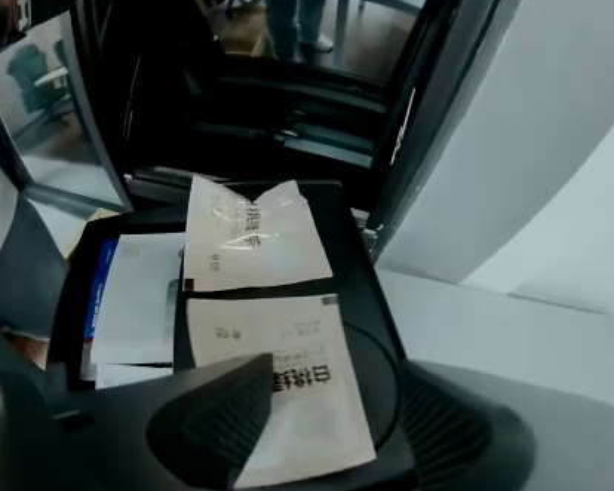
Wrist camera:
### Which has the larger distance to the camera, pixel (309, 447) or pixel (322, 376)?
Pixel (322, 376)

### i need the depth for pixel (335, 126)
34in

### So how far away from us is pixel (383, 313) in this picture?
6in

### how far away is pixel (263, 322) from the camera in this shot
5in

### How far into the scene is pixel (356, 282), counting from the camera?
6in

### At what distance from the camera does pixel (395, 433) appear?
4in

